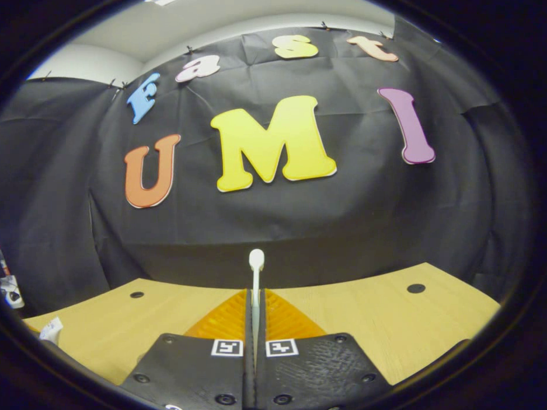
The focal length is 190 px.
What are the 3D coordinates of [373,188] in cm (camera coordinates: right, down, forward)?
(27.2, -5.3, 45.1)

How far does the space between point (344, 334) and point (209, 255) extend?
0.520m

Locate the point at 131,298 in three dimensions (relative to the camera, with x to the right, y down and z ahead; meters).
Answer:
(-0.439, 0.335, 0.388)

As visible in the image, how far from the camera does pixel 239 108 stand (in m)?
0.551

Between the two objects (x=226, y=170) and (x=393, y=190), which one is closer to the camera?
(x=393, y=190)

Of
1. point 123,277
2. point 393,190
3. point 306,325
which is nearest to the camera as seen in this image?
point 306,325

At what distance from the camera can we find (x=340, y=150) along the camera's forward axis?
18.80 inches

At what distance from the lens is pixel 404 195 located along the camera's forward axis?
1.422ft

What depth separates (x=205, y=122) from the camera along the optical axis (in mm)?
573

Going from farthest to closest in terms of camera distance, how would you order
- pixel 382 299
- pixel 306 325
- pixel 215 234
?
pixel 215 234 > pixel 382 299 > pixel 306 325

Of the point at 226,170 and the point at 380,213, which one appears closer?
the point at 380,213

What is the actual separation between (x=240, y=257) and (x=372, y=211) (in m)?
0.395

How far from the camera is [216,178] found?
547 mm

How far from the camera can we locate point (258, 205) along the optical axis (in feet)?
1.678

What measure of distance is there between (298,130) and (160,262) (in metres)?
0.676

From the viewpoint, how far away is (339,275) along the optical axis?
0.477m

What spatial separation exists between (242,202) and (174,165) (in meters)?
0.304

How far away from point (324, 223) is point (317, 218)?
26 mm

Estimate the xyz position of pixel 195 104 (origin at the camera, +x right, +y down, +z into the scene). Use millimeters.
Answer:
(-293, -456, 585)

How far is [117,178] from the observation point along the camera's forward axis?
24.18 inches

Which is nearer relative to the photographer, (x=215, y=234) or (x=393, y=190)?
(x=393, y=190)

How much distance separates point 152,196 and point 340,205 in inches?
24.61

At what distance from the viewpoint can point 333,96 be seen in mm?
488
